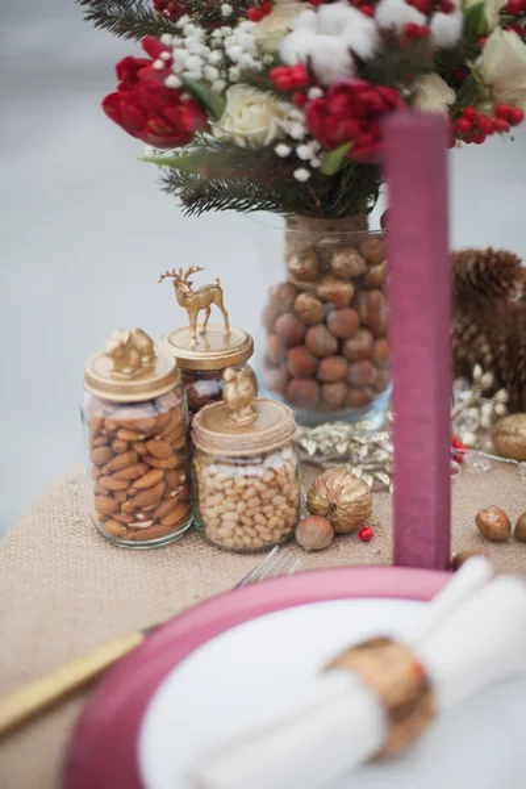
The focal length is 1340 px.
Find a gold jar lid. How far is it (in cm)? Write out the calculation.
Location: (242, 421)
Edge pixels: (192, 424), (293, 418)
Size in pixels = √((293 - 192)² + (424 - 418)²) = 101 px
Real size ≈ 6.0 cm
Distance = focal length · real size / size in pixels = 1340 · 6.0 / 101 = 79.6 cm
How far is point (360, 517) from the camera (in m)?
0.829
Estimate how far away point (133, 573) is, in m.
0.804
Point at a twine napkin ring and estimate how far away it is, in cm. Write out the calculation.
Location: (393, 688)
Edge pixels: (367, 641), (418, 737)
Size in pixels = √((418 - 367)² + (737 - 641)²) = 109 px
Real size ≈ 4.8 cm
Distance = focal length · real size / size in pixels = 1340 · 4.8 / 109 = 59.0 cm
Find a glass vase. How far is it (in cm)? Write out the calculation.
Location: (326, 317)
Edge pixels: (313, 220), (337, 420)
Size in pixels = √((337 - 313)² + (420 - 220)²) = 201 px
Real size ≈ 13.6 cm
Distance = focal length · real size / size in pixels = 1340 · 13.6 / 201 = 90.7 cm
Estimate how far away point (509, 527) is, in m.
0.811
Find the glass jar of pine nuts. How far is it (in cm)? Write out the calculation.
Location: (245, 470)
Edge pixels: (237, 370), (249, 550)
Size in pixels = √((249 - 237)² + (550 - 370)²) = 180 px
Real size ≈ 10.8 cm
Distance = focal length · real size / size in pixels = 1340 · 10.8 / 180 = 80.4 cm
